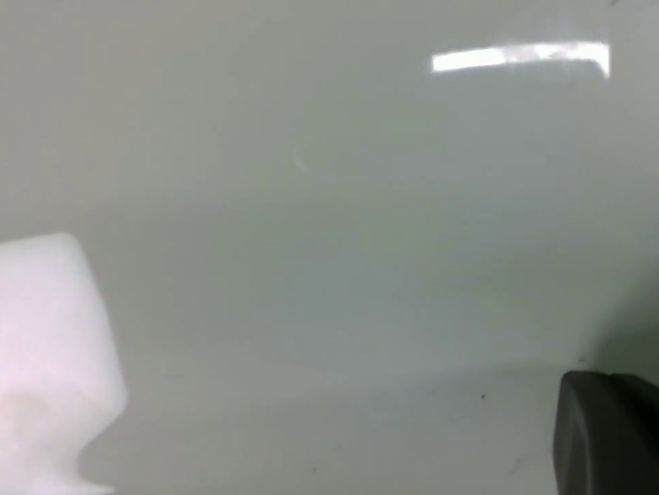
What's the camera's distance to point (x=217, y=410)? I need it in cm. 12.6
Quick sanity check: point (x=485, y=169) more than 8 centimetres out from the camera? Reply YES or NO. YES
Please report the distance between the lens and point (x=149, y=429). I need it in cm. 12.8
